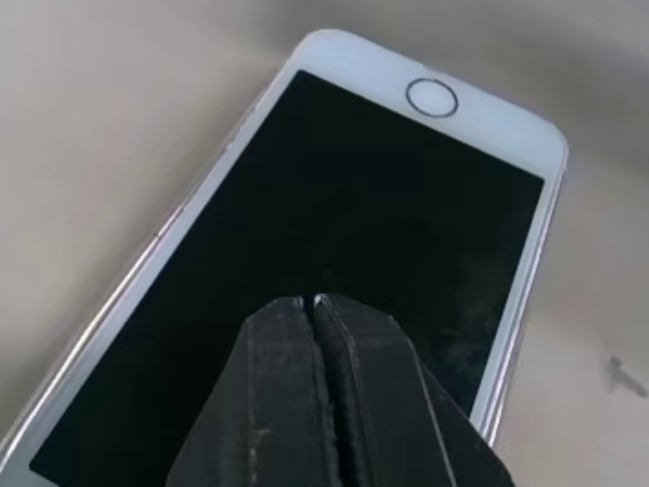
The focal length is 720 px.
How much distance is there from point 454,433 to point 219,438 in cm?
2.2

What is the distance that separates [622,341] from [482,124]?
1.85 inches

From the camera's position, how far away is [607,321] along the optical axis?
0.126 meters

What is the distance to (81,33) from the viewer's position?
0.463 feet

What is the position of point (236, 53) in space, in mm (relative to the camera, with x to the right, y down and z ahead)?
(-18, -39, 148)

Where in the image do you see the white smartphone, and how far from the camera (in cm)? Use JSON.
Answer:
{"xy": [374, 201], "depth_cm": 12.5}

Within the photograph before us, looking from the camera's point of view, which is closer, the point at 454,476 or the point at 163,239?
the point at 454,476

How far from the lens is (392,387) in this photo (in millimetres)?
69

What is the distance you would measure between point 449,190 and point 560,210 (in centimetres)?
2.5

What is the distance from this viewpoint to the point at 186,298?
10.4 cm

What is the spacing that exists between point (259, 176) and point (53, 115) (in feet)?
0.129

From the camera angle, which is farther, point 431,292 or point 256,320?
point 431,292

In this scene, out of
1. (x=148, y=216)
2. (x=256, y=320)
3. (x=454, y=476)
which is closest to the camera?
(x=454, y=476)

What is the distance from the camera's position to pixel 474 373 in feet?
0.363

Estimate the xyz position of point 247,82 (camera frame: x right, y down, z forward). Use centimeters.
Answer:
(-1.6, -3.2, 14.4)

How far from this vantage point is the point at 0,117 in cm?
12.2

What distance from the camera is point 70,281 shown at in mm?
106

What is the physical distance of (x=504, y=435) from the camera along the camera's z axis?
0.108m
